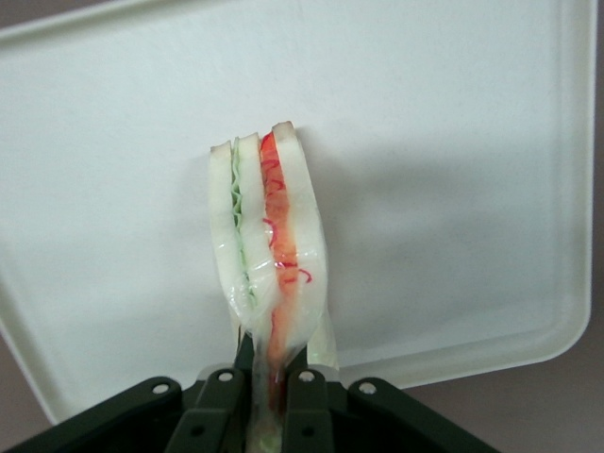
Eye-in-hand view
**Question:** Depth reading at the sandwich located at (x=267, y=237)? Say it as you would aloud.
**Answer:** seventeen centimetres

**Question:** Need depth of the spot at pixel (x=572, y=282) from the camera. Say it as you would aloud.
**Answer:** twenty-four centimetres

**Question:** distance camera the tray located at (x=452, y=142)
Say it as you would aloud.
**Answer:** twenty-one centimetres

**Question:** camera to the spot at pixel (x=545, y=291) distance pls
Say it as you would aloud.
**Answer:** twenty-four centimetres

